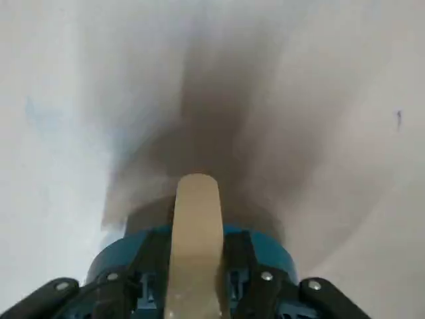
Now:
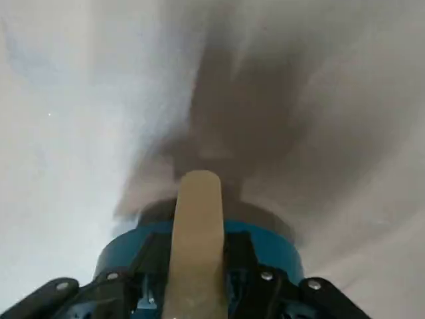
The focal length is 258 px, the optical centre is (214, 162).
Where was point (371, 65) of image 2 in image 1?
[308, 101]
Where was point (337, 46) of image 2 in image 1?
[281, 90]
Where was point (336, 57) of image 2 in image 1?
[282, 97]
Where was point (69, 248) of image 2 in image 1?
hidden
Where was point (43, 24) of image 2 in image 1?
[58, 92]
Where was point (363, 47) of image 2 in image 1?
[299, 89]
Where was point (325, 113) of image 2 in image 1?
[281, 138]
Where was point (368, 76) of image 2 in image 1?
[308, 108]
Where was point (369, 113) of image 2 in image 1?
[314, 136]
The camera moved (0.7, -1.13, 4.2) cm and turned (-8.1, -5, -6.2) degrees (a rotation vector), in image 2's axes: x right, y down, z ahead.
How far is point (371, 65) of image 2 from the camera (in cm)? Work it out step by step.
Same point in image 1: (308, 101)
Lens distortion: small
Without the rotation = (308, 101) rotated by (8.1, 5, 6.2) degrees = (348, 71)
Shift in x = 348 − 371 = -23 px
Pixels from centre = 348 − 214 = 134 px
Depth = (focal length × move right − pixels from centre × move ahead) ÷ shift = (258 × 0.7 − 134 × 4.2) ÷ (-23) = (180.6 − 562.8) ÷ (-23) = -382.2 ÷ (-23) = 16.6 cm
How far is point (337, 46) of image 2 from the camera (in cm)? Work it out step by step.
Same point in image 1: (281, 90)
Lens distortion: small
Without the rotation = (281, 90) rotated by (8.1, 5, 6.2) degrees = (320, 56)
Shift in x = 320 − 337 = -17 px
Pixels from centre = 320 − 214 = 106 px
Depth = (focal length × move right − pixels from centre × move ahead) ÷ shift = (258 × 0.7 − 106 × 4.2) ÷ (-17) = (180.6 − 445.2) ÷ (-17) = -264.6 ÷ (-17) = 15.6 cm
